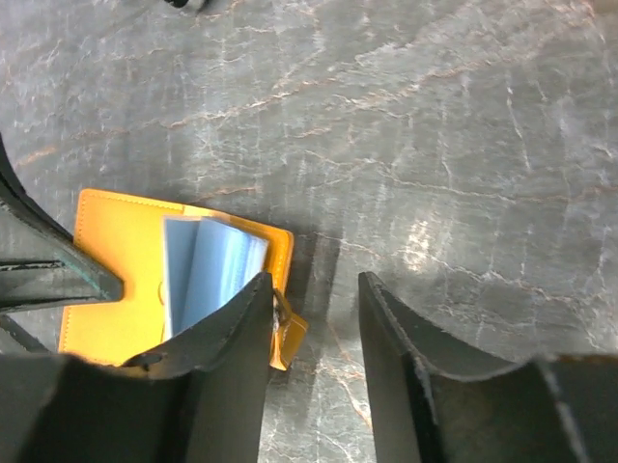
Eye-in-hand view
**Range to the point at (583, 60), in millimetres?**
The range from the camera to the point at (583, 60) is 149 mm.

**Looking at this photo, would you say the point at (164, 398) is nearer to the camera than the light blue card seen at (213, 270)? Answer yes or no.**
Yes.

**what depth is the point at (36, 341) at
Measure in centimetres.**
The camera sees the point at (36, 341) at a depth of 37.1 cm.

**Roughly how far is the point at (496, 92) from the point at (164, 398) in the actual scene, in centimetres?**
distance from the point at (496, 92) to the point at (164, 398) is roughly 16.8 cm

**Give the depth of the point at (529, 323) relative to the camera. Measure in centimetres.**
The estimated depth of the point at (529, 323) from the camera is 15.4 cm.

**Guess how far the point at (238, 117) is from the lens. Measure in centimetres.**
The point at (238, 117) lies at roughly 24.5 cm from the camera.

